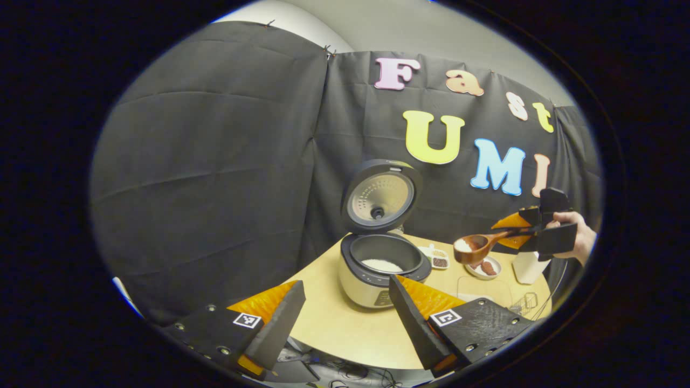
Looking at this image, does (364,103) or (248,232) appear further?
(364,103)

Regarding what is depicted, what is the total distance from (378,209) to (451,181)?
23.95 inches

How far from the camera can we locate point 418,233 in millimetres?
1002

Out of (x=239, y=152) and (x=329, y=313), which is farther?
(x=239, y=152)

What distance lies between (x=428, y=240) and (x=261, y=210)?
3.123 feet

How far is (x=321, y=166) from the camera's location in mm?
1085

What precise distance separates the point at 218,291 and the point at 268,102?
1164 millimetres

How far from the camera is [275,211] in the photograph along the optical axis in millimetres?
892

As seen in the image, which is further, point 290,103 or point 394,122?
point 394,122

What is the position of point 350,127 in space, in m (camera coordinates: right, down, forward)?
(0.017, -0.496, 0.981)

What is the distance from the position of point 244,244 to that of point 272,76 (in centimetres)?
103.3

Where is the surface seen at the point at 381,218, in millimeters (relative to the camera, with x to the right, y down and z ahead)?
(115, 76, 569)

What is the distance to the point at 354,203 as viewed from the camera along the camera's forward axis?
0.519m

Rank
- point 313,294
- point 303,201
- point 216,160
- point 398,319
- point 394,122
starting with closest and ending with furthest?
1. point 398,319
2. point 313,294
3. point 216,160
4. point 394,122
5. point 303,201

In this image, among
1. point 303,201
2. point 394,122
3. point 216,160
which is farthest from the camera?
point 303,201

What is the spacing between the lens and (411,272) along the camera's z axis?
380mm

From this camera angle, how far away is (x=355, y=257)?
0.433m

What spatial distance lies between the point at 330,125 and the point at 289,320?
44.09 inches

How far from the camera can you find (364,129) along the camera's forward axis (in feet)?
3.153

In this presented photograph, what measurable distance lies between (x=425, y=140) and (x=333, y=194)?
68.9 centimetres

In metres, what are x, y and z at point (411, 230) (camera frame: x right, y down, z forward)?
(0.401, 0.230, 1.015)

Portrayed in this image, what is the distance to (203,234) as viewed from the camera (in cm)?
54.8

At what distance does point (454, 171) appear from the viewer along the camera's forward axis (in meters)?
0.840
